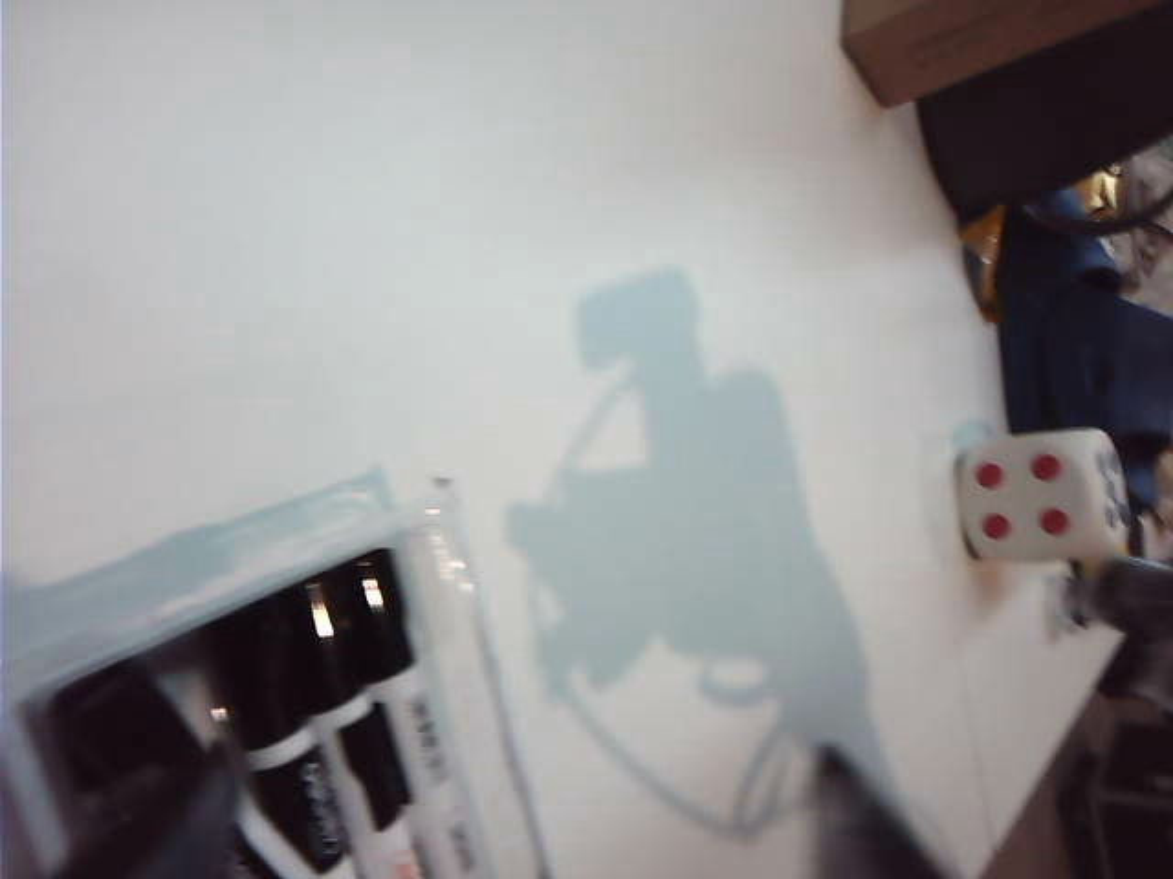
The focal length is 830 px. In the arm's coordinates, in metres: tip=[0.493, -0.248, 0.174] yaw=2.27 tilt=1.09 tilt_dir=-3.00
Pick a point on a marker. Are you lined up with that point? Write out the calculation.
Marker: at (352, 727)
Spot straight below the gripper: (174, 753)
Gap right in the image ≈ 0.040 m
Gap up in the image ≈ 0.006 m
Image right, in the arm's axes = (cos(yaw), sin(yaw)) = (cos(2.27), sin(2.27)) = (-0.644, 0.765)
Image up, in the arm's axes = (-sin(yaw), cos(yaw)) = (-0.765, -0.644)
Move = gap right × image right + gap up × image up = 0.040 × (-0.644, 0.765) + 0.006 × (-0.765, -0.644) = (-0.030, 0.027) m
New position = tip + move = (0.493, -0.248) + (-0.030, 0.027) = (0.463, -0.221) m
Length of the move = √((-0.030)² + 0.027²) = 0.040 m
Lined up (within 0.02 m)? 0.040 ≥ 0.02, so no
